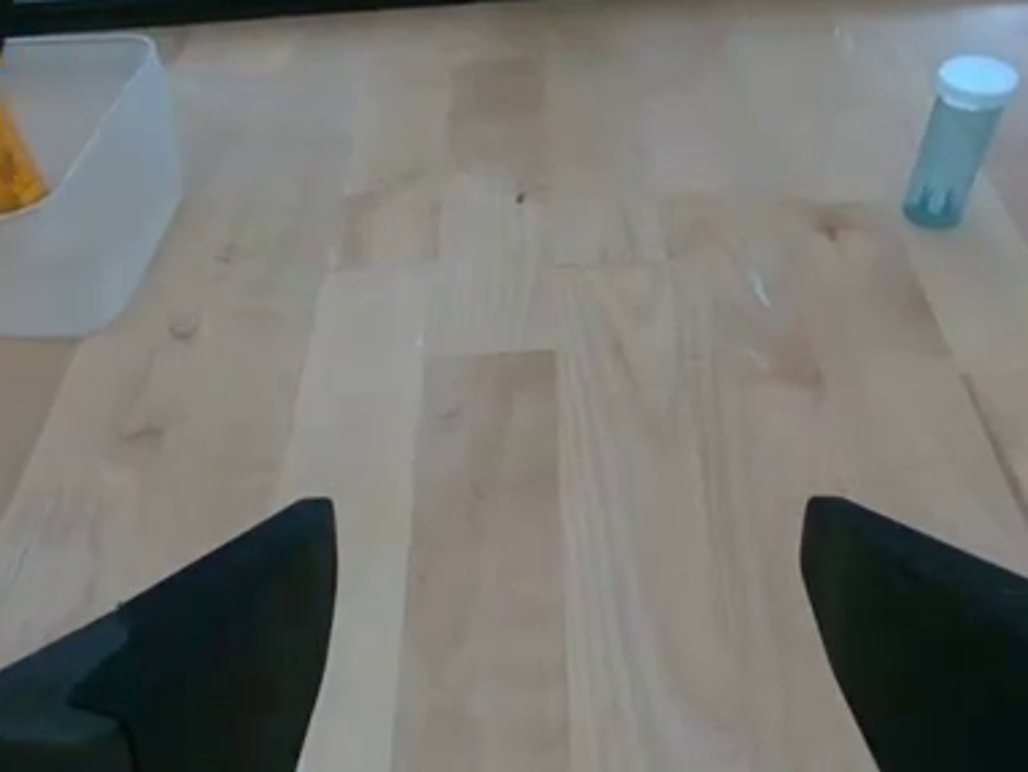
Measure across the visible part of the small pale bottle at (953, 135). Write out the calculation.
Real size ≈ 6.5 cm
Opposite edges: (916, 223), (987, 56)
Apparent size = √((987 - 916)² + (223 - 56)²) = 181 px
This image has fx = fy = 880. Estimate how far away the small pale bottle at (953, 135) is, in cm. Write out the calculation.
Distance from the camera = focal length × real size / apparent size = 880 × 6.5 / 181 = 31.6 cm
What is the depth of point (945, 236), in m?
0.345
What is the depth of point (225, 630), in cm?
7.4
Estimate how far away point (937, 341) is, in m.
0.310
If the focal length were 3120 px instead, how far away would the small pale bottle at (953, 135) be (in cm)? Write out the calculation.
Distance from the camera = focal length × real size / apparent size = 3120 × 6.5 / 181 = 112.0 cm
